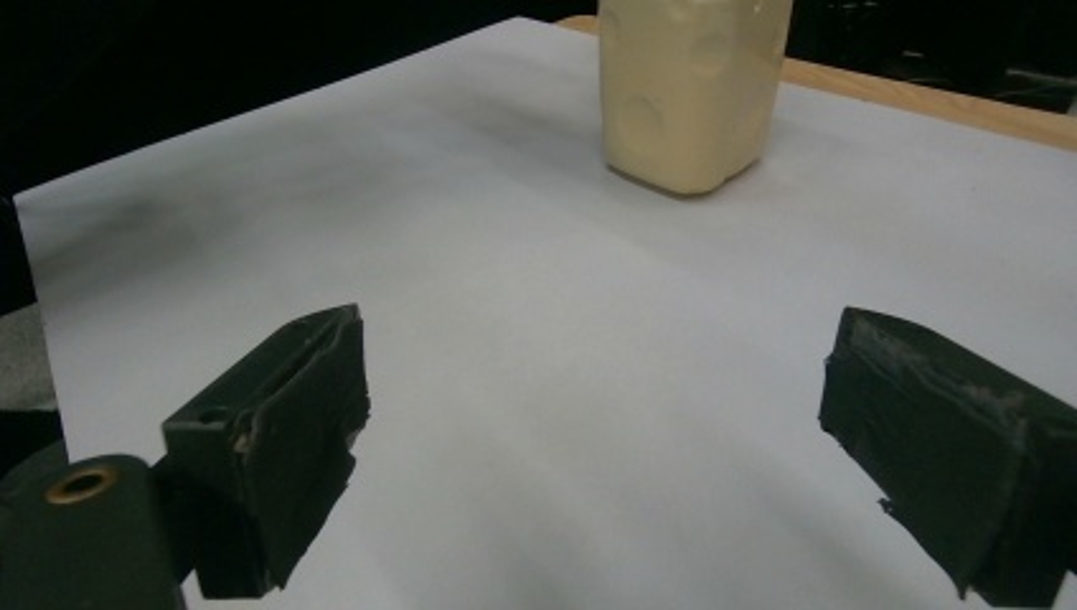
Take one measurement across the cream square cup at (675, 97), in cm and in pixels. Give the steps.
True size ≈ 9.5 cm
Opposite edges: (600, 97), (773, 97)
Apparent size = 773 - 600 = 173 px
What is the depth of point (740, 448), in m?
0.202
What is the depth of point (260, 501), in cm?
6.4
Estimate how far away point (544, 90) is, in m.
0.460
